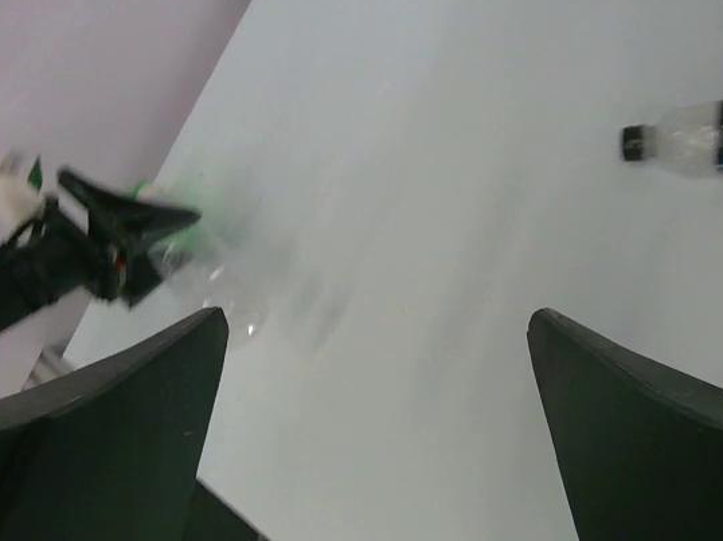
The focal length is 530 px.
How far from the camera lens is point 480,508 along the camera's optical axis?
42.7cm

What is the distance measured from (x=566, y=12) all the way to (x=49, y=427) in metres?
0.607

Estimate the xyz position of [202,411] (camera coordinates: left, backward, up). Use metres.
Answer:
(0.039, -0.130, -0.034)

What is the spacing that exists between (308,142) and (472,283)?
307 mm

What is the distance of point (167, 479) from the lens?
111 mm

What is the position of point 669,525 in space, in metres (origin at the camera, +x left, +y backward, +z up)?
(-0.045, -0.076, -0.038)

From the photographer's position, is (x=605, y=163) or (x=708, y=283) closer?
(x=708, y=283)

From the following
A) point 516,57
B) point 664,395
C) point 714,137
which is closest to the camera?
point 664,395

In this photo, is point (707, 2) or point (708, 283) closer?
point (708, 283)

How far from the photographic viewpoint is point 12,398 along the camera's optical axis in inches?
3.27

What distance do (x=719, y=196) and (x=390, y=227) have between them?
0.302 meters

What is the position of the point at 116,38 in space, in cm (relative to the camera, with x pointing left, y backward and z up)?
(36.0, -76.9, 34.2)

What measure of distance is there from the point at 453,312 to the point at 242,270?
0.952ft

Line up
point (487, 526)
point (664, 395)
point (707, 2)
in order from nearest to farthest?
point (664, 395) < point (487, 526) < point (707, 2)

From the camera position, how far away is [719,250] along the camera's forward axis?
0.393m

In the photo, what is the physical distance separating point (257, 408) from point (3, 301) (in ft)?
0.867

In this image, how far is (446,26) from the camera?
61.8 cm

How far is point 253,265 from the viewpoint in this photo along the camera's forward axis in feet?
2.150

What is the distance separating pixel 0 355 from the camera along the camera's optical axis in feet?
2.583

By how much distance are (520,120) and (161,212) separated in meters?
0.361

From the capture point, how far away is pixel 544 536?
1.300 ft

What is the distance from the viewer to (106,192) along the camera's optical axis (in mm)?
470

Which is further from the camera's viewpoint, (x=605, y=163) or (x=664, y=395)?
(x=605, y=163)
